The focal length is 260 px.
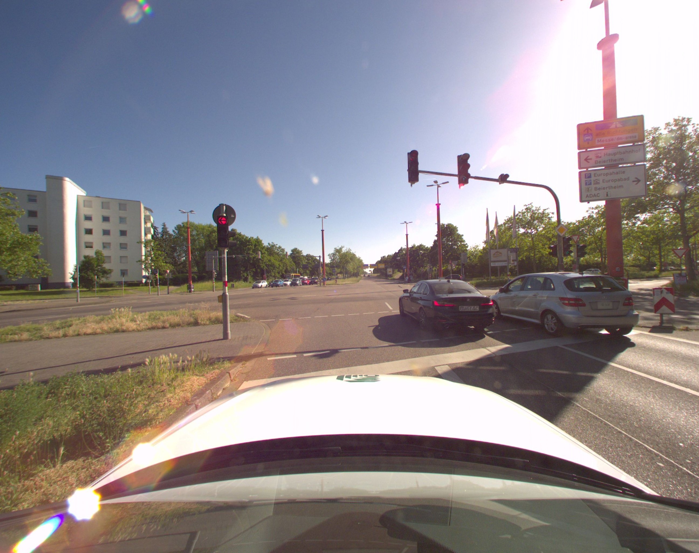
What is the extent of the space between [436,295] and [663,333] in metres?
5.65

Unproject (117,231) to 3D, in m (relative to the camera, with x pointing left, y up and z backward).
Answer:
(49.93, 8.97, -55.06)

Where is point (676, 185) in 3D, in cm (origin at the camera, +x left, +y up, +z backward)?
(-2668, 727, -2165)

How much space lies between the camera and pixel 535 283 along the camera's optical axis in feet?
25.4

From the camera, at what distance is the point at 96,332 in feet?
27.1

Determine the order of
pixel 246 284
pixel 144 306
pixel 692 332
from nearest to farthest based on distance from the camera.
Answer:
1. pixel 692 332
2. pixel 144 306
3. pixel 246 284

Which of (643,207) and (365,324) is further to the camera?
(643,207)

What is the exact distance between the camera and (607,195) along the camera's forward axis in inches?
374

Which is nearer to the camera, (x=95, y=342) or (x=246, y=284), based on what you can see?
(x=95, y=342)

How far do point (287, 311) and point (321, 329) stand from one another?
15.5 feet

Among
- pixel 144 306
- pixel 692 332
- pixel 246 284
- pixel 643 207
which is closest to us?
pixel 692 332

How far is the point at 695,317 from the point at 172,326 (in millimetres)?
17512

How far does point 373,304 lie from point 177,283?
5852 cm

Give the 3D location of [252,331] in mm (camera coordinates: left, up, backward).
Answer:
(3027, -1665, -7772)

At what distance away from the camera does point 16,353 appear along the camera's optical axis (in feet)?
20.0

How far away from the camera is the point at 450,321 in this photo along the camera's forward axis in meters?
6.41

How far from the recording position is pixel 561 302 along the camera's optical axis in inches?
249

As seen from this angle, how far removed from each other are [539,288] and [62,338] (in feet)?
46.3

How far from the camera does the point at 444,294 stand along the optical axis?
6808 mm

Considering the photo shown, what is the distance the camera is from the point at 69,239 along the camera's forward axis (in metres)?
48.7

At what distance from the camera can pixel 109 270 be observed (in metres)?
45.0

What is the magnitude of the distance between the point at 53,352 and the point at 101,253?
54.0 m

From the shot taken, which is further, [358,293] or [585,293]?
[358,293]
